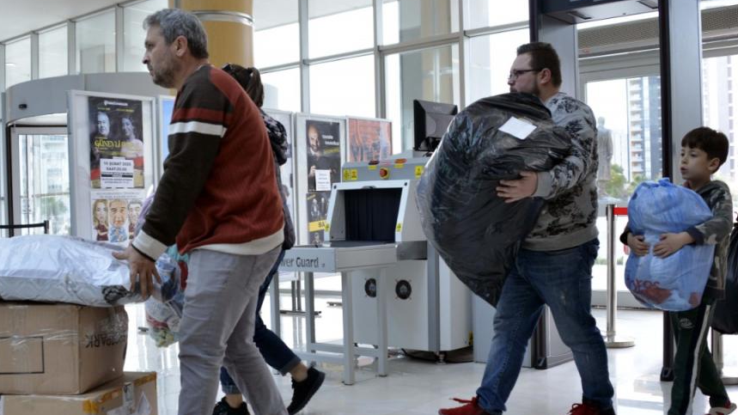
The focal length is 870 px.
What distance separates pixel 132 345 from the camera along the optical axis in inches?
217

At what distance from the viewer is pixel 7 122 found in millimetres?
8424

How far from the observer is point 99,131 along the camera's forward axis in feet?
18.2

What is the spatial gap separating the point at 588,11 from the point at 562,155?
1.60 meters

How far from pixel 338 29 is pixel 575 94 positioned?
16.0ft

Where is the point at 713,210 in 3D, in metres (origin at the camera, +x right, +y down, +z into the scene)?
(1.12, 0.01, 2.82)

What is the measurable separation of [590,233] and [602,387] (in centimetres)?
56

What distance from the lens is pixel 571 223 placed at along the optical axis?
288 cm

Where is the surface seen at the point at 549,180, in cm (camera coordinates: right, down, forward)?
(56, -9, 269)

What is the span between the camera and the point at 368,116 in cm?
844

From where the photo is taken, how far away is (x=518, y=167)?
105 inches

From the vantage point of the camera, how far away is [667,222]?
2.75 meters

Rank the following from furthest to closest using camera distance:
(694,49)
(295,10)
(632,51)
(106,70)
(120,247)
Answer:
(106,70) > (295,10) > (632,51) > (694,49) > (120,247)

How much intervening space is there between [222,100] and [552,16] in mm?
2364

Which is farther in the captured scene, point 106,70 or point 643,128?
point 106,70

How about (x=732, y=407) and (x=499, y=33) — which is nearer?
(x=732, y=407)

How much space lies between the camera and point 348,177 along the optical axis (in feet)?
15.4

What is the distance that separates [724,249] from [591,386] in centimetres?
65

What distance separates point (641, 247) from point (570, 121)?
0.47 meters

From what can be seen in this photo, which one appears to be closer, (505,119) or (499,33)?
(505,119)

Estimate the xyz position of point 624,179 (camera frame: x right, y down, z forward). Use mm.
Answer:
(1984, -221, 6718)

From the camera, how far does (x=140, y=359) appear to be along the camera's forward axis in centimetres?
495

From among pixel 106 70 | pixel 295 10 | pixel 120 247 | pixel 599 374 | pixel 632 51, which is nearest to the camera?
pixel 120 247
